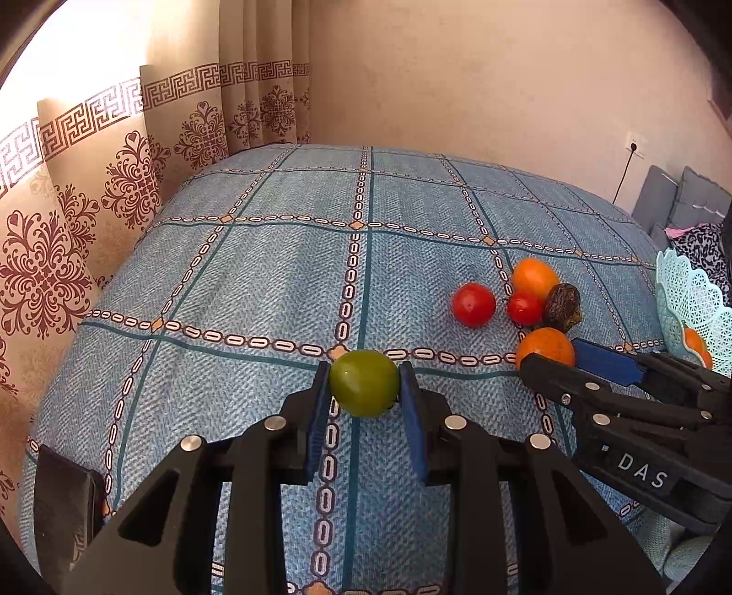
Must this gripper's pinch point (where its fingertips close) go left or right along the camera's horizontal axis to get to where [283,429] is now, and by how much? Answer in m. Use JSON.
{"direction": "left", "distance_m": 0.024}

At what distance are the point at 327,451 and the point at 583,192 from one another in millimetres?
612

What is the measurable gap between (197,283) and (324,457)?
15.0 cm

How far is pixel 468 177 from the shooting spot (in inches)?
14.47

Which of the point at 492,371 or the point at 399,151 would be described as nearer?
the point at 492,371

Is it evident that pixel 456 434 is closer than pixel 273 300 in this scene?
Yes

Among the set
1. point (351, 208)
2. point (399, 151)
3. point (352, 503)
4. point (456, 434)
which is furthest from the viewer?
point (399, 151)

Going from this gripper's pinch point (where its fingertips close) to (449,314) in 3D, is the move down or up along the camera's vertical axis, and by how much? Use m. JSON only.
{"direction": "up", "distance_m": 0.026}

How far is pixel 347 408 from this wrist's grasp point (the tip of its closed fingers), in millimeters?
22

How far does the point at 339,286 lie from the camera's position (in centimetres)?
19.5

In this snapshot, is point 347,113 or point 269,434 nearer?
point 269,434

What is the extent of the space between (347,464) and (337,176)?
299 millimetres

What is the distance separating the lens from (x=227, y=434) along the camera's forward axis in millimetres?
119

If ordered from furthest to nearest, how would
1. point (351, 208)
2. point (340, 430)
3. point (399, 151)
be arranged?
point (399, 151)
point (351, 208)
point (340, 430)

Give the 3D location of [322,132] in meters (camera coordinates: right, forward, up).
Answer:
(-0.161, 0.969, 0.666)

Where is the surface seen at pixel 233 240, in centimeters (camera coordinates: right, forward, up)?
(-11.3, 22.4, 5.3)

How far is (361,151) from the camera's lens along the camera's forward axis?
418mm

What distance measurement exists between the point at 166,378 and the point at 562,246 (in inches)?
15.07

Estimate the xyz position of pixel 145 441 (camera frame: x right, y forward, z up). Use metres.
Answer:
(-0.118, 0.104, -0.077)

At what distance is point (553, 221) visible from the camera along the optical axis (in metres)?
0.29

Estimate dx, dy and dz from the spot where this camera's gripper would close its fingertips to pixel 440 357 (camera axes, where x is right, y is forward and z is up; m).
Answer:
(0.046, 0.028, 0.001)

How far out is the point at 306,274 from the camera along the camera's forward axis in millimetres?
197

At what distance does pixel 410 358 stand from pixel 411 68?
107.7 cm

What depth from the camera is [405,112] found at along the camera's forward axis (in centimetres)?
89.0

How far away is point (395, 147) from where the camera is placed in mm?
998

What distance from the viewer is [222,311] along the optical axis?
170 mm

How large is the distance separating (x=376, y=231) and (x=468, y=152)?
100.3cm
